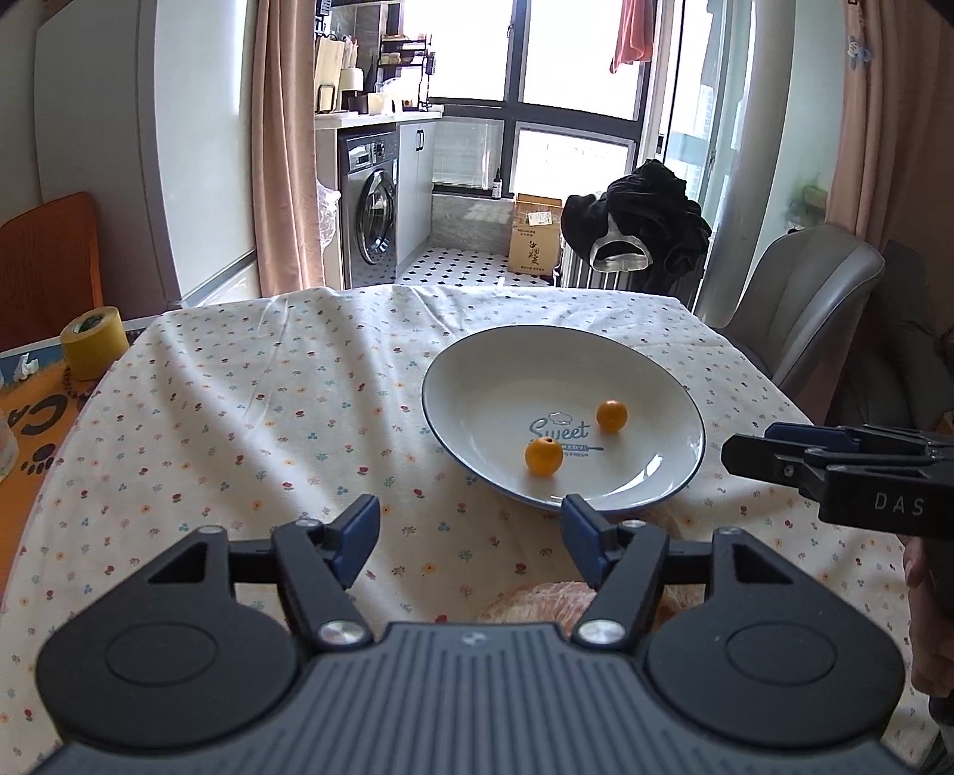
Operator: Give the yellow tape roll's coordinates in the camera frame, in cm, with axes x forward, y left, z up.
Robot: 32.4, 38.1, 5.7
